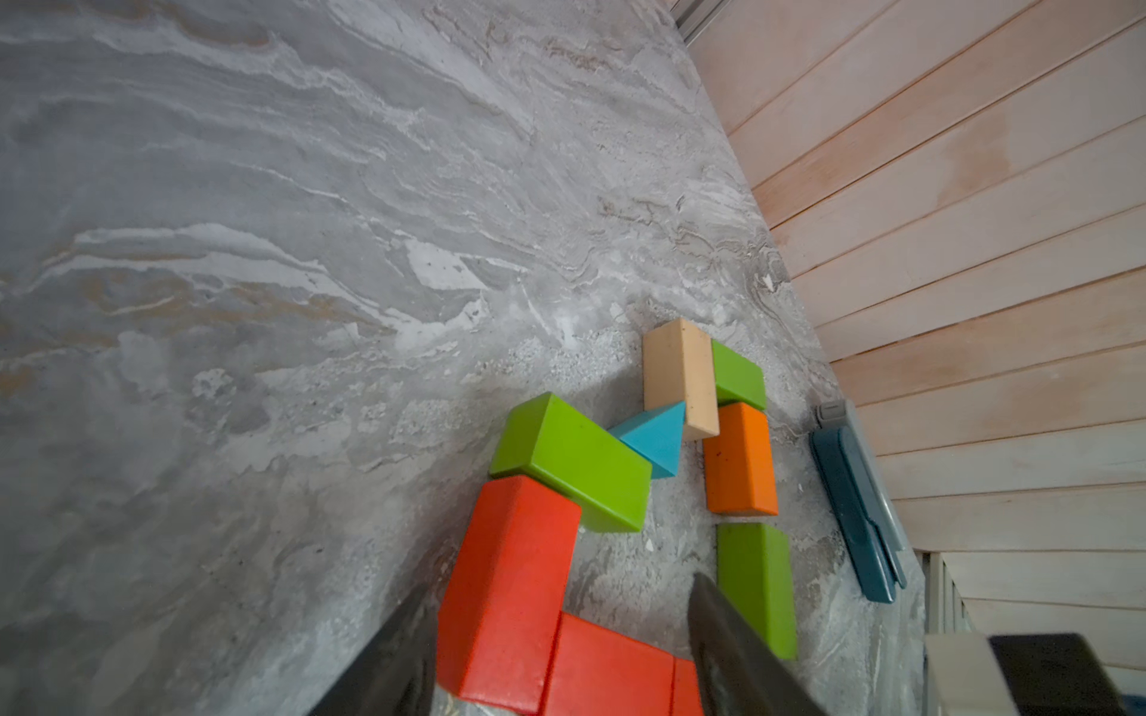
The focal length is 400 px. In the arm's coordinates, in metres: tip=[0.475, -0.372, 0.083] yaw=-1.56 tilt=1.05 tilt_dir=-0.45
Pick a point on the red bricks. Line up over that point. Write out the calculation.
Red bricks: at (508, 582)
Spot straight below the gripper: (497, 586)
Error right in the image ~ 0.003 m
Error up in the image ~ 0.001 m
Image right, in the arm's axes = (cos(yaw), sin(yaw)) = (cos(-1.56), sin(-1.56)) = (0.011, -1.000)
Image up, in the arm's axes = (-sin(yaw), cos(yaw)) = (1.000, 0.011)
Move = error right * image right + error up * image up = 0.003 * (0.011, -1.000) + 0.001 * (1.000, 0.011) = (0.001, -0.003) m
Target = tip + move = (0.475, -0.372) + (0.001, -0.003) = (0.476, -0.375) m
Distance to move = sqrt(0.001**2 + (-0.003)**2) = 0.003 m
Already lined up (within 0.02 m)? 0.003 < 0.02, so yes
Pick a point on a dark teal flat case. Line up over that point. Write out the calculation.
Dark teal flat case: at (854, 499)
Spot straight below the gripper: (497, 586)
Error right in the image ~ 0.350 m
Error up in the image ~ 0.048 m
Image right, in the arm's axes = (cos(yaw), sin(yaw)) = (cos(-1.56), sin(-1.56)) = (0.011, -1.000)
Image up, in the arm's axes = (-sin(yaw), cos(yaw)) = (1.000, 0.011)
Move = error right * image right + error up * image up = 0.350 * (0.011, -1.000) + 0.048 * (1.000, 0.011) = (0.052, -0.349) m
Target = tip + move = (0.475, -0.372) + (0.052, -0.349) = (0.527, -0.721) m
Distance to move = sqrt(0.052**2 + (-0.349)**2) = 0.353 m
Already lined up (within 0.02 m)? 0.353 >= 0.02, so no
